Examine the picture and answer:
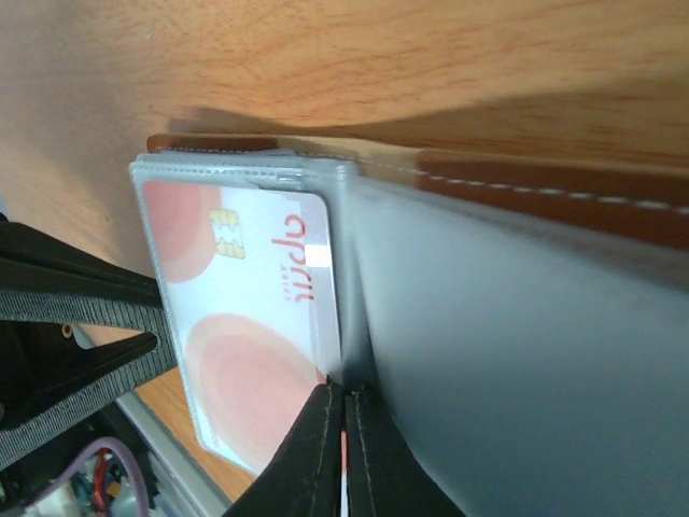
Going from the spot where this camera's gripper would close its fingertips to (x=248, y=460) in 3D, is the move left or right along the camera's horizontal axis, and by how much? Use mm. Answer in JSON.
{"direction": "left", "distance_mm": 27}

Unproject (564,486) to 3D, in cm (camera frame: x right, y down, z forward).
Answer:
(3.5, 3.6, 6.5)

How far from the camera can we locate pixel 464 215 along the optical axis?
64 mm

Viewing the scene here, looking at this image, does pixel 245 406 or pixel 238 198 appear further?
pixel 245 406

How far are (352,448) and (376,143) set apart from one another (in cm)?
5.2

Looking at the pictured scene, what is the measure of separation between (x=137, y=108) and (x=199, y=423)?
0.11m

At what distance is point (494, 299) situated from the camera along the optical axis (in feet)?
0.21

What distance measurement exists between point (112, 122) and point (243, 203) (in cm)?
11.0

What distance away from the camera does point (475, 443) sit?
0.246 ft

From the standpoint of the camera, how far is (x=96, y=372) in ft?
0.44

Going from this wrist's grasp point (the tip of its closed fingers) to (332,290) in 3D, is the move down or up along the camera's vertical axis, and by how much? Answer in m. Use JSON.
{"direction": "up", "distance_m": 0.027}

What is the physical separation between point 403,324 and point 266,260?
0.103 feet

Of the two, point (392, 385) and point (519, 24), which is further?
point (392, 385)

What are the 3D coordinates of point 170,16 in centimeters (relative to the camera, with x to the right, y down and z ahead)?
(-4.5, -6.3, 11.0)

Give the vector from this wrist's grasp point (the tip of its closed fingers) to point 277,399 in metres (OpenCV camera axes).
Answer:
(-0.016, 0.001, 0.008)

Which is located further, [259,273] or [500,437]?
[259,273]

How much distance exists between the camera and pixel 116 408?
319 mm

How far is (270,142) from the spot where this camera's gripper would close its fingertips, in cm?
6.2

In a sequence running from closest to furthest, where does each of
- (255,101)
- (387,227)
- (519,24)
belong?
(519,24) < (387,227) < (255,101)

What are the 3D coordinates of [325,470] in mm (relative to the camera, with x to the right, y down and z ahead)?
(-2, 33, 64)

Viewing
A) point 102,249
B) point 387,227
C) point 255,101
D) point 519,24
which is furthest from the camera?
point 102,249

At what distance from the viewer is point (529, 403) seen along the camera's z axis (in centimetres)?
6.5

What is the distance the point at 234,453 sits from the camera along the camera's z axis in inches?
4.94

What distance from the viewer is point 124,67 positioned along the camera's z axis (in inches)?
5.49

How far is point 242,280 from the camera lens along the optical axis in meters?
0.10

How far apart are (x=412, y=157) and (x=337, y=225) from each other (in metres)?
0.02
